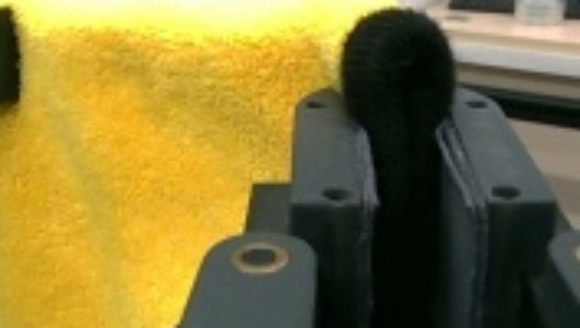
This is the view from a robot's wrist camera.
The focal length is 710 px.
Of pixel x=191, y=208 and pixel x=506, y=80, the one in front from the camera's view is pixel x=191, y=208.
By my estimate, pixel x=165, y=309 is 17.0 cm from the camera.
Along the camera's viewing axis, pixel x=4, y=136 is 18.0 cm out.
